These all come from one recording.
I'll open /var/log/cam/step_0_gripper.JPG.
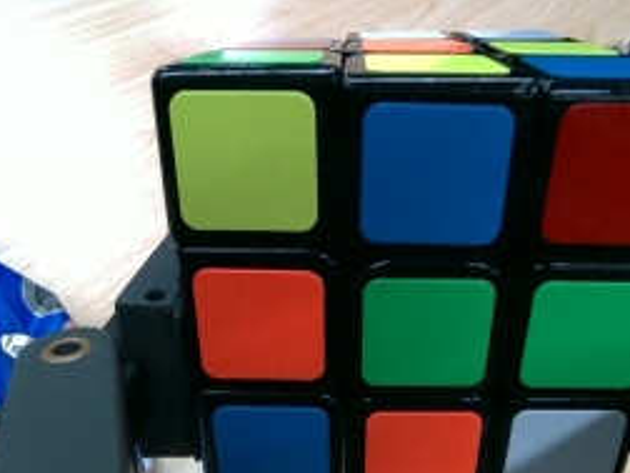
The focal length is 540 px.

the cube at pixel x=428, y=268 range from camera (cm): 7
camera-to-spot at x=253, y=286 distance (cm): 7
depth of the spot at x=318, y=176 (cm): 6
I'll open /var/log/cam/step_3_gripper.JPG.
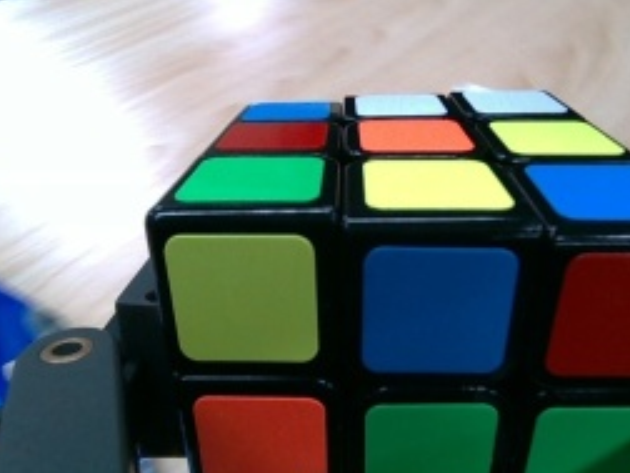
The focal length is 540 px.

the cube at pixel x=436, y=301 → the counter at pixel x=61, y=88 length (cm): 32
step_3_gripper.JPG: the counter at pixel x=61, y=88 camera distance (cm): 32
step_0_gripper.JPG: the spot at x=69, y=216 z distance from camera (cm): 23
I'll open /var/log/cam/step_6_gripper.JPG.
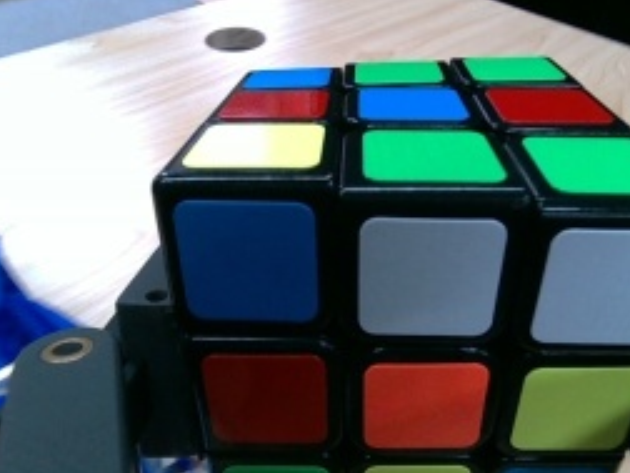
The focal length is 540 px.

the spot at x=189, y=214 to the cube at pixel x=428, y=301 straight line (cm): 3
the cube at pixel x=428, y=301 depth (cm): 7
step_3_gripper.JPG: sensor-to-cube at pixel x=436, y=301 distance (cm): 6
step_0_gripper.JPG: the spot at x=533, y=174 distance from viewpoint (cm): 6
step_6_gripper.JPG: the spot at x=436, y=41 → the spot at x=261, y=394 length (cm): 44
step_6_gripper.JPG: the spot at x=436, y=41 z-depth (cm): 45
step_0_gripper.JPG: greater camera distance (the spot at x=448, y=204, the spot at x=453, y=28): spot at x=453, y=28
